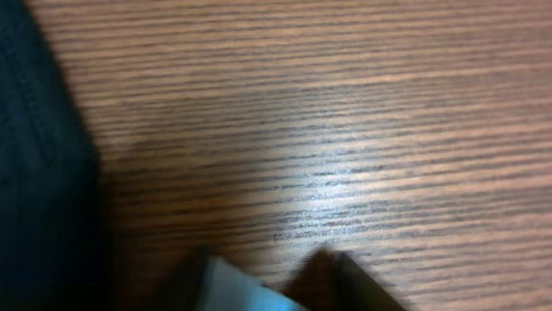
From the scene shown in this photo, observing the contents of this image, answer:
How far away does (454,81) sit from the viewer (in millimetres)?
117

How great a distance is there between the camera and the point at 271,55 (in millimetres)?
113

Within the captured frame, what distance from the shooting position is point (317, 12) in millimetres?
117

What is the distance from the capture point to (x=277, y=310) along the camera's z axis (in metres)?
0.099

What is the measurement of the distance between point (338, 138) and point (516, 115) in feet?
0.229

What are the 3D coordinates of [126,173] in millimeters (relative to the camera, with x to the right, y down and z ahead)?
(-50, 6, 103)

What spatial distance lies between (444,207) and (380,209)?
0.023m

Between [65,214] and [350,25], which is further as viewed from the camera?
[350,25]

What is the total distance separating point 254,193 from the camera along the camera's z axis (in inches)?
4.14

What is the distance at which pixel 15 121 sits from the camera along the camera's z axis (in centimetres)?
8.9

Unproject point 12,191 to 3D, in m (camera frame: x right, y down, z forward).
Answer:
(-0.070, 0.009, 0.082)

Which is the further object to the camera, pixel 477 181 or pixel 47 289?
pixel 477 181

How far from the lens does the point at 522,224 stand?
111 millimetres

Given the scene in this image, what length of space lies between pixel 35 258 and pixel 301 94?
0.092m

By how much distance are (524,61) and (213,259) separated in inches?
5.42

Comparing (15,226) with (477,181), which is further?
(477,181)

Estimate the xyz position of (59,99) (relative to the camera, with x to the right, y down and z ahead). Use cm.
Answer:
(-6.7, -1.7, 9.5)

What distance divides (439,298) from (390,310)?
2.27 inches

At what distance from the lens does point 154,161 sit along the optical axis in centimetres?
10.4

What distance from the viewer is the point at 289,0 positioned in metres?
0.117

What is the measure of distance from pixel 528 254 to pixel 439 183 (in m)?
0.039
